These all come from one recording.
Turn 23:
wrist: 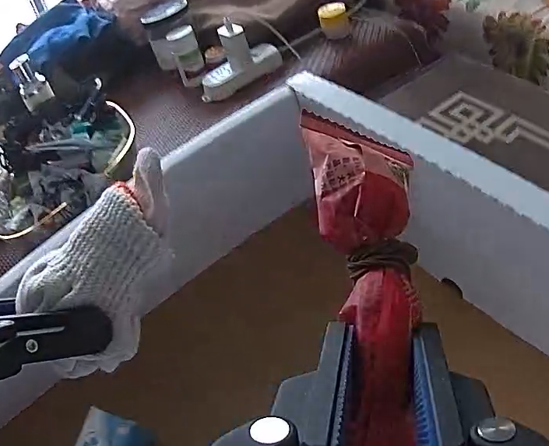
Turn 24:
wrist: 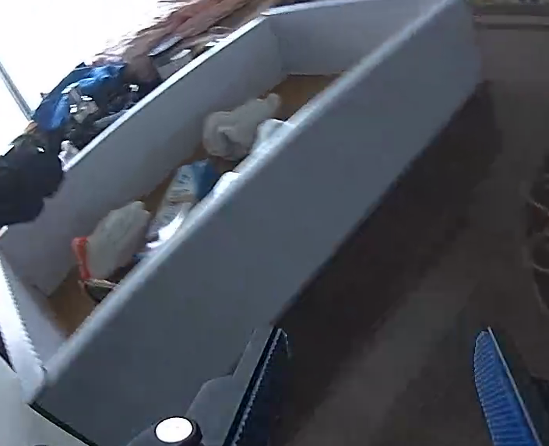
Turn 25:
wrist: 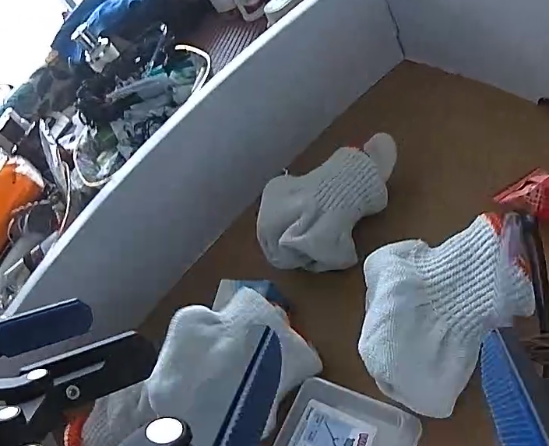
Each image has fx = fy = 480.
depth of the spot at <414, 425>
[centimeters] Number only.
20.5
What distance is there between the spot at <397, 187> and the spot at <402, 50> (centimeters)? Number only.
14.2
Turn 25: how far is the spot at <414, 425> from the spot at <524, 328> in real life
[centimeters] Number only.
7.2
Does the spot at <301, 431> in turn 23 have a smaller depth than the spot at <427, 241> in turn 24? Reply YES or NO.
YES
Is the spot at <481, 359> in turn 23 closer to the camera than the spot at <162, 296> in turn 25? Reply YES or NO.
YES
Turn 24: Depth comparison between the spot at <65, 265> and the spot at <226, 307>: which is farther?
spot at <65, 265>
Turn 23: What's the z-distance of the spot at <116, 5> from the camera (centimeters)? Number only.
84.2
